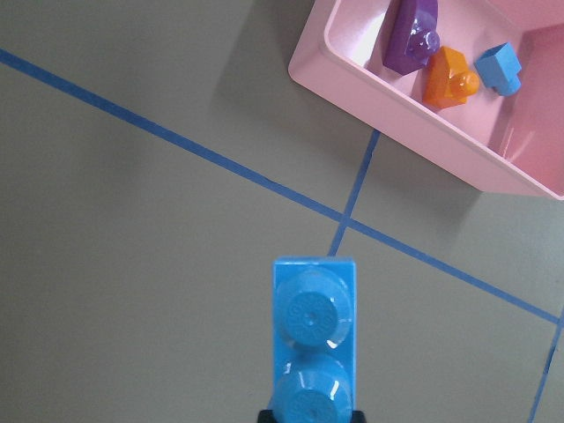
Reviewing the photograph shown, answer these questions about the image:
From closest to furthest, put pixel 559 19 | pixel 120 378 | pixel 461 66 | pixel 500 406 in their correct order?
pixel 120 378, pixel 461 66, pixel 559 19, pixel 500 406

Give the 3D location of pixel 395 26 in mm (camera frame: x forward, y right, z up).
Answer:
(456, 125, 208)

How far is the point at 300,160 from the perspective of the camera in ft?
1.409

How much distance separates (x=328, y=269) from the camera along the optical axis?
0.145m

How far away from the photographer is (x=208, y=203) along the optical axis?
39.4 cm

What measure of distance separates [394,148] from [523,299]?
0.957 feet

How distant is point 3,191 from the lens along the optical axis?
1.087 feet

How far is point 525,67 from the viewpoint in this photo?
547 mm

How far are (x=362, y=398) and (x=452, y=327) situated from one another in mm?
148

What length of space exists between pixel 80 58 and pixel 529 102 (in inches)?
20.55

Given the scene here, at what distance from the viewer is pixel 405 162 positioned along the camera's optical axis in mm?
480

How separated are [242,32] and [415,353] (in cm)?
41.1

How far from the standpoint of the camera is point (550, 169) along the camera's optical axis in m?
0.465

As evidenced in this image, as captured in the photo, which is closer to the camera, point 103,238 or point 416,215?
point 103,238

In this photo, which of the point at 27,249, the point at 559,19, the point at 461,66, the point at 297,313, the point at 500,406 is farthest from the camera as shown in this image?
the point at 500,406

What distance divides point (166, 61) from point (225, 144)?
0.091 m

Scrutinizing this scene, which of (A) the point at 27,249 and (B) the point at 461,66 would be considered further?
(B) the point at 461,66

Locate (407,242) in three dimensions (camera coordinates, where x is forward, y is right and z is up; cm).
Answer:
(48.5, 14.8, -3.4)

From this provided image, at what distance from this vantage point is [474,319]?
0.529 metres

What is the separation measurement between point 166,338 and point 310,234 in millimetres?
176

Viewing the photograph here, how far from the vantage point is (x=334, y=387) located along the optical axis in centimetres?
13.1

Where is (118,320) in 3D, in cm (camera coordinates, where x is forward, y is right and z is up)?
(36.7, -14.7, -9.5)
